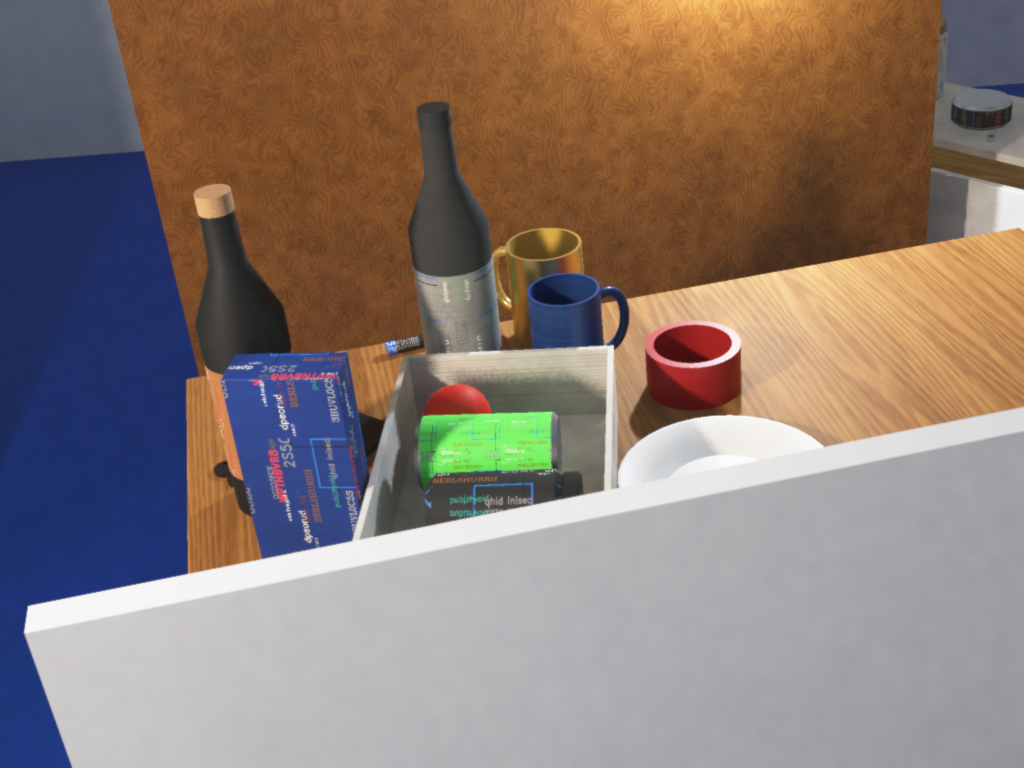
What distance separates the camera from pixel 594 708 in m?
0.73

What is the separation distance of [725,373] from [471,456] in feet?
0.94

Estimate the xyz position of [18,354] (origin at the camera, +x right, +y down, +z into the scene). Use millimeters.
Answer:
(-1259, -75, 3539)

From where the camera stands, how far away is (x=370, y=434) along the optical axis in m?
1.33

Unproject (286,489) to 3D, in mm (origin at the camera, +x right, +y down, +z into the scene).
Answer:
(-185, 87, 1138)

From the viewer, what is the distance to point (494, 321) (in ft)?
4.39

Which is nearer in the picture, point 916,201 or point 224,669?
point 224,669

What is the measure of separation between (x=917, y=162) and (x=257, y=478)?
41.92 inches

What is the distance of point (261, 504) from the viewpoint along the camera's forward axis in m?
1.15

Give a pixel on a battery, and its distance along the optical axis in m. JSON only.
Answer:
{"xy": [404, 345], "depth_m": 1.475}

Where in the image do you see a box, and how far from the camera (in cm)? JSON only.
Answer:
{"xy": [298, 447], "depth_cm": 111.4}

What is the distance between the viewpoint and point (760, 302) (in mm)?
1505

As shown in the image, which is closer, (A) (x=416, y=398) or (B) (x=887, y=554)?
(B) (x=887, y=554)

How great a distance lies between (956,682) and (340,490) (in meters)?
0.53

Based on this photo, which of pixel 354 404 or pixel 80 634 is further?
pixel 354 404

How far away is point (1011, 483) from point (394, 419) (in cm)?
63.6

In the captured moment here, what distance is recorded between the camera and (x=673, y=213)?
5.821 feet

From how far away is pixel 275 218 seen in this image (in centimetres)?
166.8

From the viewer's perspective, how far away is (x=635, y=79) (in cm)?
167.5
